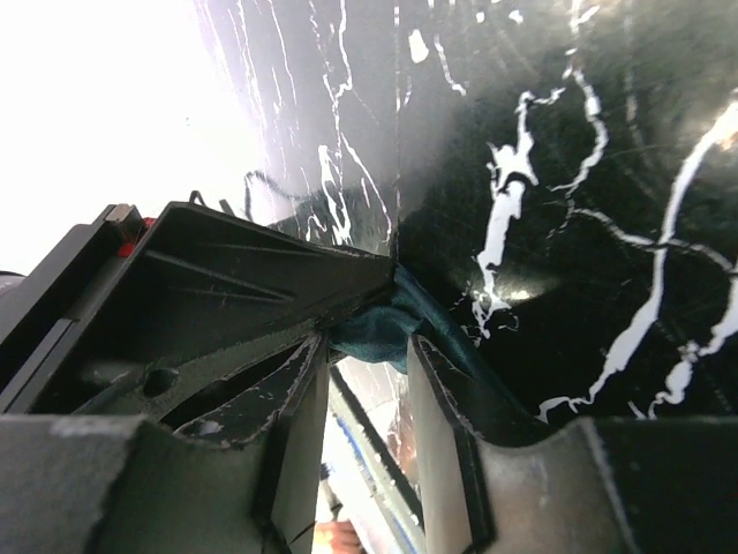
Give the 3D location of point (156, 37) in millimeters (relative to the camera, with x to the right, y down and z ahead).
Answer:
(-290, -326, 596)

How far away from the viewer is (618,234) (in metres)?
0.072

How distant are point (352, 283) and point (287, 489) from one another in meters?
0.081

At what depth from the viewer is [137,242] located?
152 millimetres

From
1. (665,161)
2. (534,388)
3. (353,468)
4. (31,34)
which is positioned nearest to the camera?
(665,161)

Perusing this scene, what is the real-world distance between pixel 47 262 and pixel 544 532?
150mm

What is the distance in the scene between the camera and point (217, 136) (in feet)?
1.467

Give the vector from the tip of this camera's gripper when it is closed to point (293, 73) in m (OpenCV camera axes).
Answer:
(-0.030, -0.102, 0.029)

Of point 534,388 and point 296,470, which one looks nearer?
point 296,470

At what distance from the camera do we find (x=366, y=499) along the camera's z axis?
489mm

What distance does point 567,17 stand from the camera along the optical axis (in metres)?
0.065

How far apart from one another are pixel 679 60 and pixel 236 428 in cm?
8.0

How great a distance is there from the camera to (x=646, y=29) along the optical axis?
2.23 inches

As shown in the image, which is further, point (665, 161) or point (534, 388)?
point (534, 388)

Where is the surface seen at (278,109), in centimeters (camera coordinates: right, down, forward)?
(-4.6, -8.3, 21.6)

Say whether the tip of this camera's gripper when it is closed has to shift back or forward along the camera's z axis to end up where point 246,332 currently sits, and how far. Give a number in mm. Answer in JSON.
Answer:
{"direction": "back", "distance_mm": 20}

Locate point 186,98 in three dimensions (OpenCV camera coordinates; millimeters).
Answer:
(-239, -233, 572)

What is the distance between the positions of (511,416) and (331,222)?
148 millimetres

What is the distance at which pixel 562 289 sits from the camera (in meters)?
0.089

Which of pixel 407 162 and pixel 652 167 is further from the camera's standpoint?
pixel 407 162

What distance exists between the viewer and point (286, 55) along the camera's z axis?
0.582ft

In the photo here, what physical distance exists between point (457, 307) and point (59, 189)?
2.544 feet

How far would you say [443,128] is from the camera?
104mm

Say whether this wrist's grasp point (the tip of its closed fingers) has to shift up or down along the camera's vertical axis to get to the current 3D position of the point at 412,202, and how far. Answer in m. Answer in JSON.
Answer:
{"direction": "up", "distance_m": 0.042}

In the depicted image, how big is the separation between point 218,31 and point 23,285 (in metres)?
0.204

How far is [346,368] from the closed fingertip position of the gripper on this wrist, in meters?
0.180

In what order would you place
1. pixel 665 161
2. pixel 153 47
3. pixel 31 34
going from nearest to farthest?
pixel 665 161
pixel 31 34
pixel 153 47
